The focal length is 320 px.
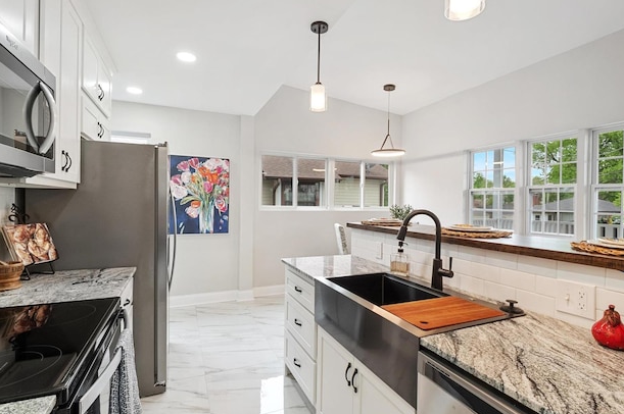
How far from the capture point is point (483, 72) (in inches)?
163

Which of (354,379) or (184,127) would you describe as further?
(184,127)

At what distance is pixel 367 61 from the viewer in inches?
155

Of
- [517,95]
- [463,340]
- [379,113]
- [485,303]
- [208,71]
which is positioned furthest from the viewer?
[379,113]

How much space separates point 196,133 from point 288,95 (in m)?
1.51

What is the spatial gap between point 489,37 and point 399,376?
3553mm

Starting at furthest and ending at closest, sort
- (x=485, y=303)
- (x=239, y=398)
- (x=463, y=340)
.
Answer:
1. (x=239, y=398)
2. (x=485, y=303)
3. (x=463, y=340)

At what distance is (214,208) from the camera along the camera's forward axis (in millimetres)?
4298

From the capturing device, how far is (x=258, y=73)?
3.07m

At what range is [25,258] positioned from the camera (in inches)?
69.3

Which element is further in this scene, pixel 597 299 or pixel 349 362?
pixel 349 362

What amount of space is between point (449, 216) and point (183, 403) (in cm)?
438

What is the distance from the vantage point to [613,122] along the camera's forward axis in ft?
10.6

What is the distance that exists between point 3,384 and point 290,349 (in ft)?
5.76

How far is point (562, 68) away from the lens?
359 centimetres

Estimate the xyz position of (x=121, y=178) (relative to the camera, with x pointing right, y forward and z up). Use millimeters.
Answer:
(-1331, 2201, 195)

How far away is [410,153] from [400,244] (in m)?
4.35

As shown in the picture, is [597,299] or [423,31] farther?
[423,31]

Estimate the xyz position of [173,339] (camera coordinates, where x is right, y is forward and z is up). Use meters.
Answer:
(-1.41, 3.19, -1.34)

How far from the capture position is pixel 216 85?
3.35m

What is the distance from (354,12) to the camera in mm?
3021

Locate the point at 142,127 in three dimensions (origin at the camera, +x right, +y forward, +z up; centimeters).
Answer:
(-212, 397, 99)

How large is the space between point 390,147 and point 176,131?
353cm
